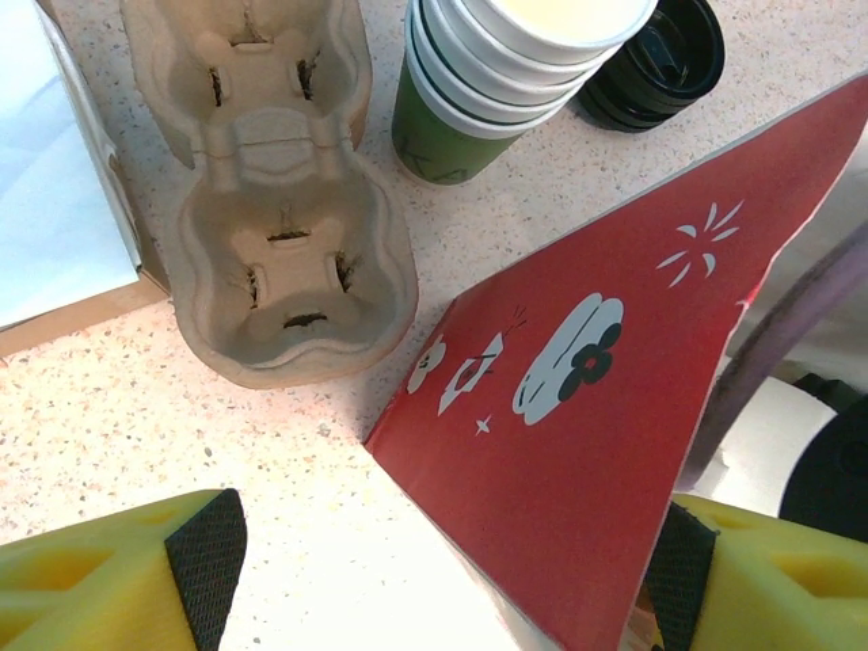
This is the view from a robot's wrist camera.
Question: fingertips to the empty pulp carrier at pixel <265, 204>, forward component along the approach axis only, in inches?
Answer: That'd be 7.0 in.

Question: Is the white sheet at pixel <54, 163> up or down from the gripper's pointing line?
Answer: Go up.

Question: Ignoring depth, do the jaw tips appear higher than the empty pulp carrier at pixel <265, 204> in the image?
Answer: No.

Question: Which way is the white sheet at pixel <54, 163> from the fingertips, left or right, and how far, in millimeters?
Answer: Should be 176 mm left.

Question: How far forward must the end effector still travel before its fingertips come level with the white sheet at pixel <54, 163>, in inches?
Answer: Looks like 6.8 in.

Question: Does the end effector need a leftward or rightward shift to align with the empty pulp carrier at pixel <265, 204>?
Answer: Confirmed: left.

